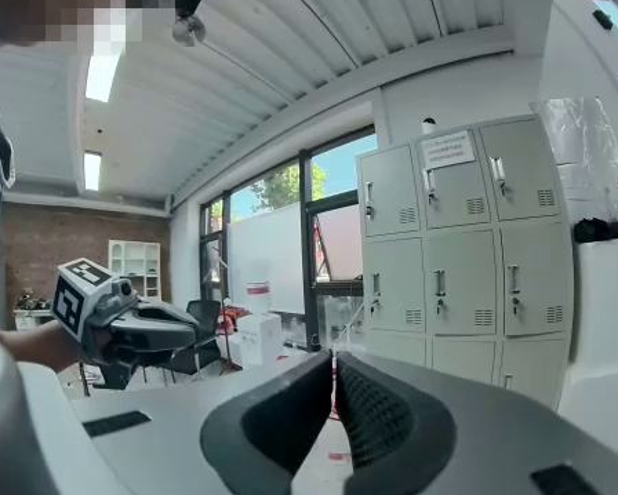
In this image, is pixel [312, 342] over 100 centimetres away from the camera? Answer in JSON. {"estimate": true}
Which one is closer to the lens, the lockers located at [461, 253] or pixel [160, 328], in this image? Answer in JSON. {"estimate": "pixel [160, 328]"}
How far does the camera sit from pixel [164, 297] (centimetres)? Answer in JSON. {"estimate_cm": 431.9}
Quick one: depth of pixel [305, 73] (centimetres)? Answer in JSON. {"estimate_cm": 169.0}
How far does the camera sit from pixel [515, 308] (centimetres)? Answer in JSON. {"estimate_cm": 58.1}
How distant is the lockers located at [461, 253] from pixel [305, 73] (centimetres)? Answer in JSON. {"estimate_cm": 209.7}
